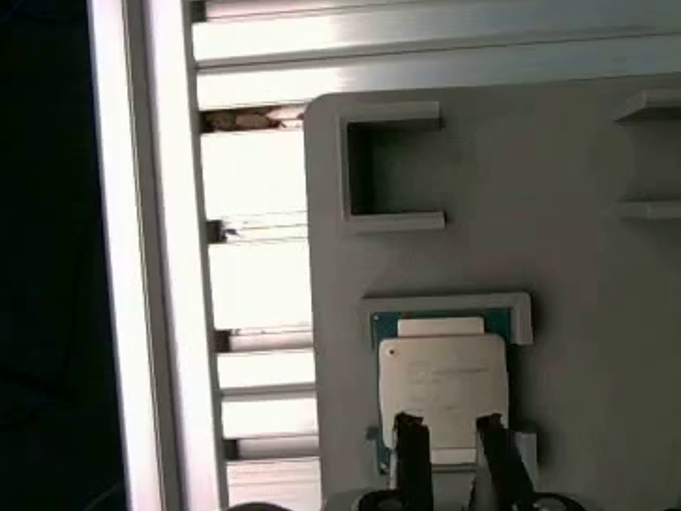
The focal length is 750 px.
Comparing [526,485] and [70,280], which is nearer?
[526,485]

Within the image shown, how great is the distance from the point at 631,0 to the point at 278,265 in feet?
0.517

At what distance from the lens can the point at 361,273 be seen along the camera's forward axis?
0.866 feet

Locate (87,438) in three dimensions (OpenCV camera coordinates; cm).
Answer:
(-37.7, 27.3, 117.4)

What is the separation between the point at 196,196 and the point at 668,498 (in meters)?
0.200

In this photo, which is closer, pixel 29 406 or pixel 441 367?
pixel 441 367

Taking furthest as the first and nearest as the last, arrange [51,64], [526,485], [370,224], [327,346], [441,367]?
1. [51,64]
2. [327,346]
3. [441,367]
4. [370,224]
5. [526,485]

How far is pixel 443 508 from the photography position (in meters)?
0.259

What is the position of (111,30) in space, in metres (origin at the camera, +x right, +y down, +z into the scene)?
(-0.083, -0.081, 0.273)

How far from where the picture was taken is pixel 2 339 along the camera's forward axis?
3.848 ft

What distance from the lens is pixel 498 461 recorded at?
0.439ft

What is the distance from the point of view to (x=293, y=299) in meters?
0.275

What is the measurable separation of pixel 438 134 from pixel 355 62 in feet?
0.130

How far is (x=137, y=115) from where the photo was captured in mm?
275

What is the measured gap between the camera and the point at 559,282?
255 millimetres

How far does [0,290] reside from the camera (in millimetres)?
1165

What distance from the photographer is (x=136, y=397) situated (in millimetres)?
282

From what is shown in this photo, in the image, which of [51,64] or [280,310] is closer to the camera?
[280,310]

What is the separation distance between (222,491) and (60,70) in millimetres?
991

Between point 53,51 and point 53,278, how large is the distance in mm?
338

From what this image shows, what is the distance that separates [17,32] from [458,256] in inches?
42.17

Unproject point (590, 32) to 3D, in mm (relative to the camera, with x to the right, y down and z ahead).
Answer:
(88, -79, 252)

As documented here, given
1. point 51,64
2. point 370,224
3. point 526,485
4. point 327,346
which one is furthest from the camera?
point 51,64
